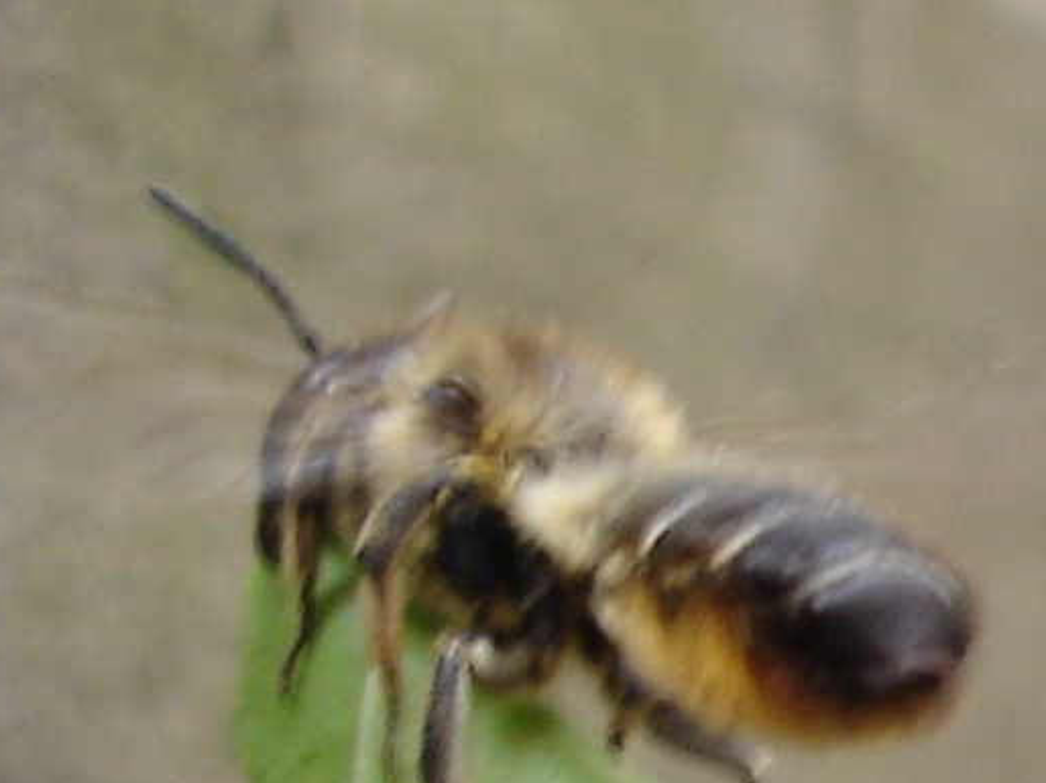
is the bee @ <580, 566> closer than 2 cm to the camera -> No
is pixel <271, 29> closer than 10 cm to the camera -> Yes
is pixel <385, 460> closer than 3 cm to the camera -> No
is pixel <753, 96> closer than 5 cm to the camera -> No
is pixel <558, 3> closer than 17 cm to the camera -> Yes
